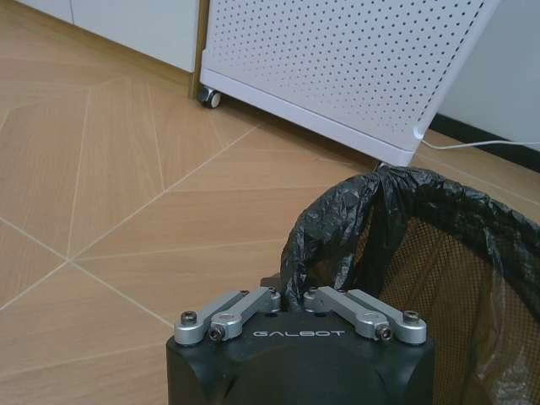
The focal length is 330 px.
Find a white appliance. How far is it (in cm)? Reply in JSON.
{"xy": [360, 72], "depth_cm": 67.1}
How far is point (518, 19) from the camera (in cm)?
89.1
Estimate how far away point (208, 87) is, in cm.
84.6
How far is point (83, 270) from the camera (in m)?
0.441
